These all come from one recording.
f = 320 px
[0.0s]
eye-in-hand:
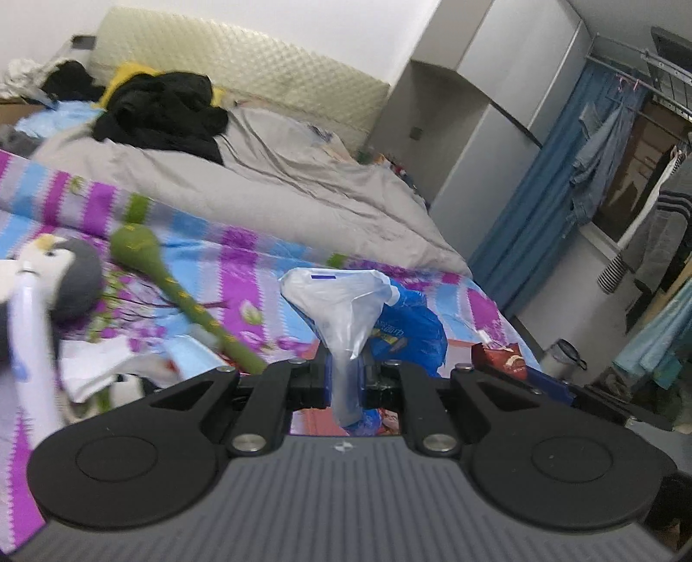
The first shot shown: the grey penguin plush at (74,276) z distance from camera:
0.33 metres
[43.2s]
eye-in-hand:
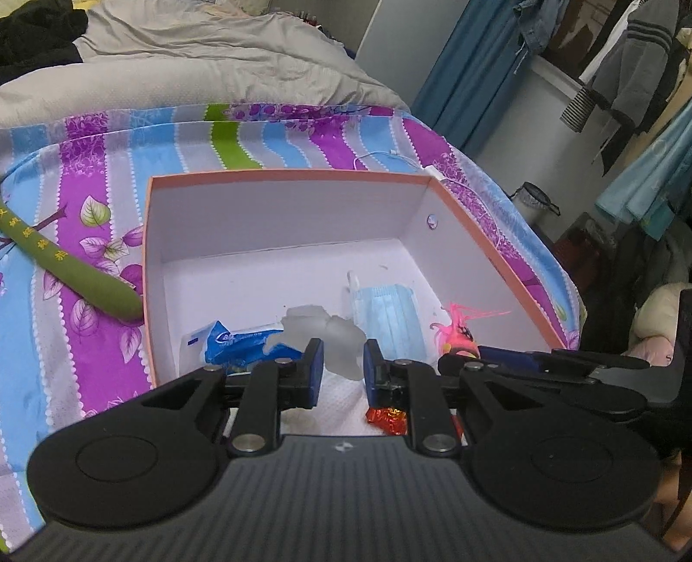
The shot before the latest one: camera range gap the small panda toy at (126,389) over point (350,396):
0.18 metres
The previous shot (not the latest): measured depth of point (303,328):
0.59 metres
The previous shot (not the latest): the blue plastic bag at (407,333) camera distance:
0.17 metres
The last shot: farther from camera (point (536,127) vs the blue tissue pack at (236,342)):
point (536,127)
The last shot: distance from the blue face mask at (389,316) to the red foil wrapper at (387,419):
0.11 metres
